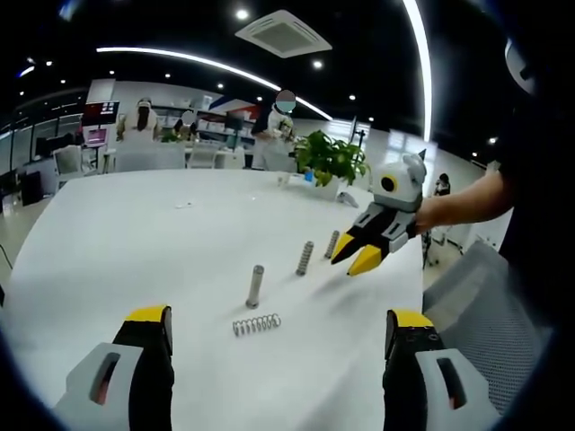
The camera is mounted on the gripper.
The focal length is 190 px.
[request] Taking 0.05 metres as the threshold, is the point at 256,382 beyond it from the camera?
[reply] yes
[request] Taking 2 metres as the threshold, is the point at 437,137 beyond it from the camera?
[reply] yes
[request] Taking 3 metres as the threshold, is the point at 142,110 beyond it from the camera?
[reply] no
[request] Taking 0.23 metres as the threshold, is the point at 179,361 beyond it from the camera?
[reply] no
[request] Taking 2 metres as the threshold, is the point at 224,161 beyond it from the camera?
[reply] yes
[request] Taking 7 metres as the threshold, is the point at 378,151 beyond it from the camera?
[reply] no
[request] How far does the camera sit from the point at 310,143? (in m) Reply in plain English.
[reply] In this image, the depth of the point at 310,143 is roughly 0.88 metres.
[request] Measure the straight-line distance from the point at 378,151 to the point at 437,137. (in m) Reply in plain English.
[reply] As the crow flies, the point at 378,151 to the point at 437,137 is 1.69 metres.
